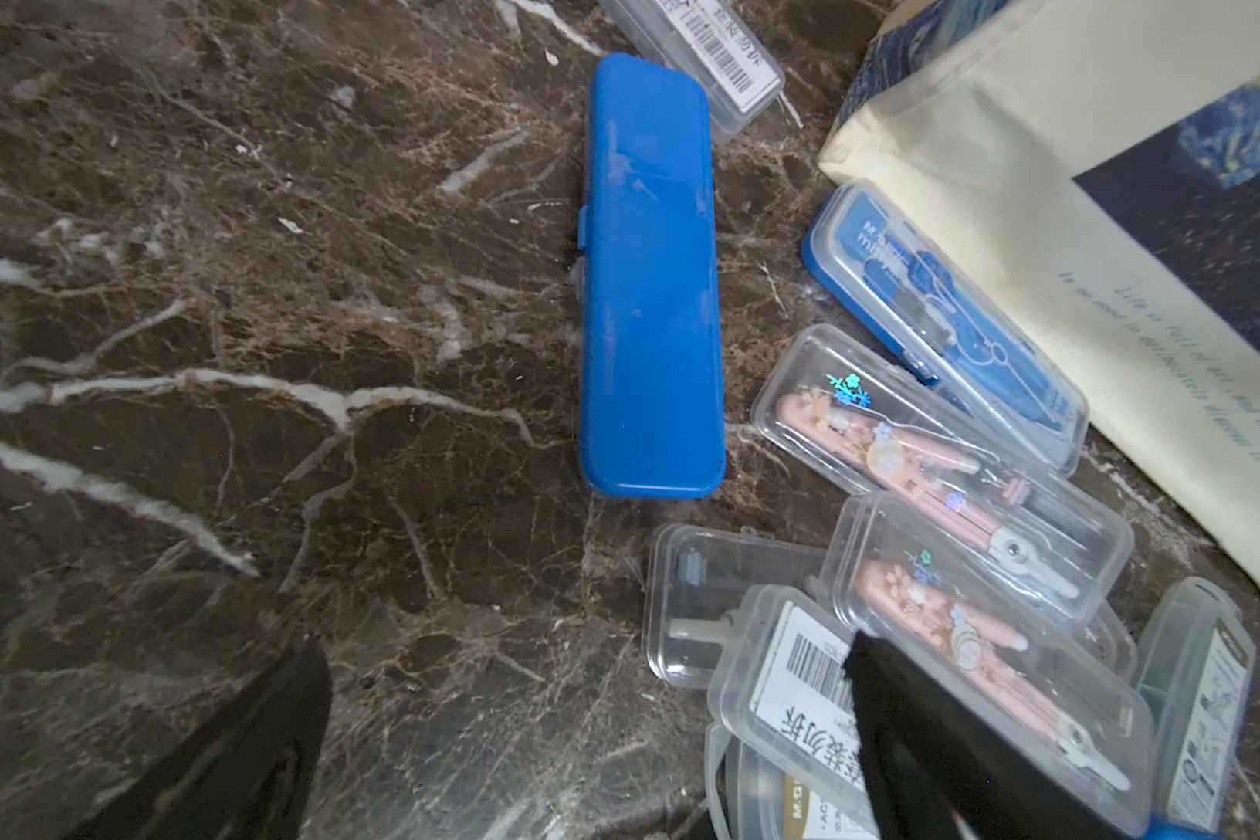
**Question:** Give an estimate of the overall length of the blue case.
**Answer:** about 158 mm

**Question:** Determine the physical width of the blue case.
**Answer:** about 52 mm

